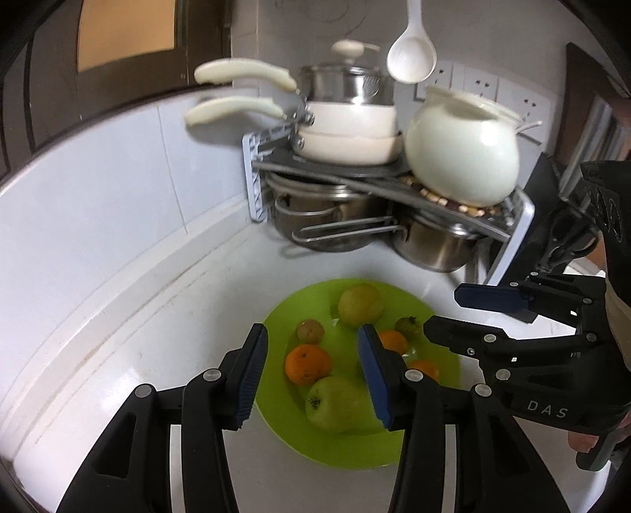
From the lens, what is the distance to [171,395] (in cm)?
6.6

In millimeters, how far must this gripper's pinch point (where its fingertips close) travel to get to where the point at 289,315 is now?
141

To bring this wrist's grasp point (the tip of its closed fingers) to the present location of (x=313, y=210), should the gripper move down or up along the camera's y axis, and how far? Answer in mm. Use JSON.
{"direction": "up", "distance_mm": 112}

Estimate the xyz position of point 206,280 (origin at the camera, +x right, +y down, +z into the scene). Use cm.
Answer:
(-15.4, 1.8, 32.8)

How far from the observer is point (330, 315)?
28.0cm

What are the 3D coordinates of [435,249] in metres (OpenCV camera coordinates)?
(0.178, -0.027, 0.320)

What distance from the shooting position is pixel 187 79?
0.854ft

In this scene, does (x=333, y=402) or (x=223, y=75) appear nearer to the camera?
(x=333, y=402)

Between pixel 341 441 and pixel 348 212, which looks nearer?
pixel 341 441

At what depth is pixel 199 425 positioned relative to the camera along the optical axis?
0.052m

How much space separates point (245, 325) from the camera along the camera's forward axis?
27.5 centimetres

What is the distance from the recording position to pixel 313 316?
0.907 ft

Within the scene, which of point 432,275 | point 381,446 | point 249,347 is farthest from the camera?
point 432,275

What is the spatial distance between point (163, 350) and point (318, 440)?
20.3 cm

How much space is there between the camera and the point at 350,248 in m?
0.377

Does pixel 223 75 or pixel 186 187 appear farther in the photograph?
pixel 186 187

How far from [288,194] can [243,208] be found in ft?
0.423

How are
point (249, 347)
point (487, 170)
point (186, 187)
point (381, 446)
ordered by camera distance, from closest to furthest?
point (249, 347)
point (381, 446)
point (487, 170)
point (186, 187)

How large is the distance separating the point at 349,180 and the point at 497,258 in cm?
21.1

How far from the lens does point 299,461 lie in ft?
0.535

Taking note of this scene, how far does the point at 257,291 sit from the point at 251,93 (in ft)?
1.044

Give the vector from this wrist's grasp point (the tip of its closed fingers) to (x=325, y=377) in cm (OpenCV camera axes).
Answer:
(1.2, 6.3, 7.1)

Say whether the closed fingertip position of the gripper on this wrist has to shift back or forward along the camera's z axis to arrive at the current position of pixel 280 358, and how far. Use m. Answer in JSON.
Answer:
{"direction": "forward", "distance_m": 0.102}

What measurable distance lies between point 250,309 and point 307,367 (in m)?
0.124

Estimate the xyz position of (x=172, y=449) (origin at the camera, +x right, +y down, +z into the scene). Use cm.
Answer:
(-13.7, 17.7, 15.6)

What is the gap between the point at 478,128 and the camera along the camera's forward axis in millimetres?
170

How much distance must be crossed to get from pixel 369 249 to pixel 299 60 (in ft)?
1.178
